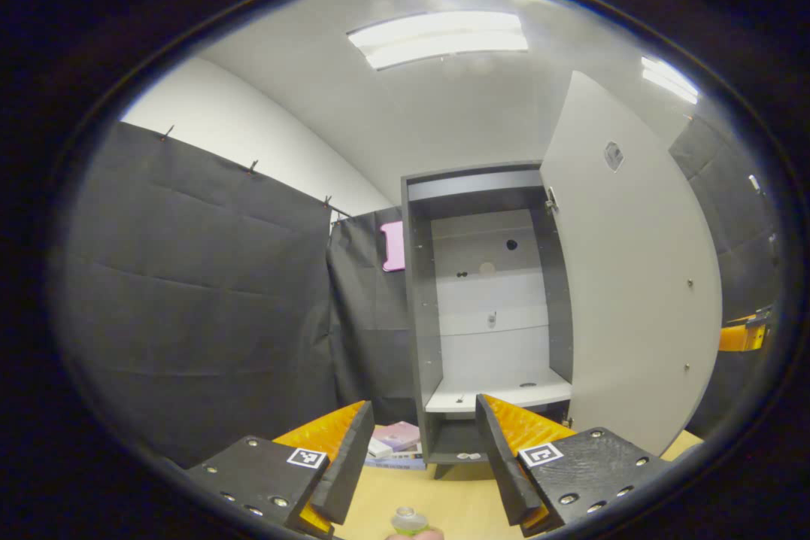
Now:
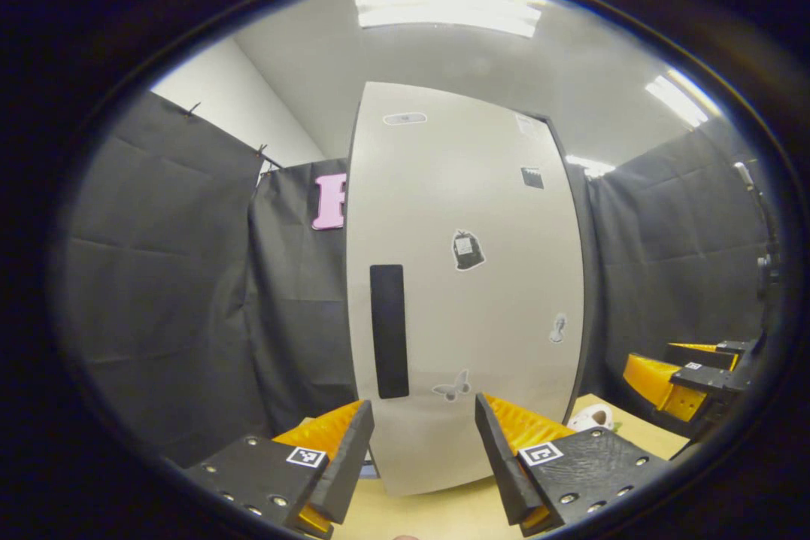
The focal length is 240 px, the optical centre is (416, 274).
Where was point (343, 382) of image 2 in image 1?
[409, 395]
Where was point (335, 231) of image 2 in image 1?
[402, 271]
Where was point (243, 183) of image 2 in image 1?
[319, 233]
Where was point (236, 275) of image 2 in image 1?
[321, 311]
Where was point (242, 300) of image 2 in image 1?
[327, 331]
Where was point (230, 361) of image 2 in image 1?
[313, 379]
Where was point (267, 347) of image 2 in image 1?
[347, 368]
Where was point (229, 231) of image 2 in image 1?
[311, 274]
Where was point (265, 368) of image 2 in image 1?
[344, 386]
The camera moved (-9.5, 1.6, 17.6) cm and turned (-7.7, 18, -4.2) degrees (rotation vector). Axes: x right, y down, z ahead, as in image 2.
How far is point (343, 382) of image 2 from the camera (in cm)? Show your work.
In image 1: (409, 395)
Lens distortion: too large to triangulate
Depth by eye ≈ 95.4 cm
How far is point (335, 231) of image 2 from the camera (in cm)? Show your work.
In image 1: (402, 271)
Lens distortion: too large to triangulate
Depth by eye ≈ 110.3 cm
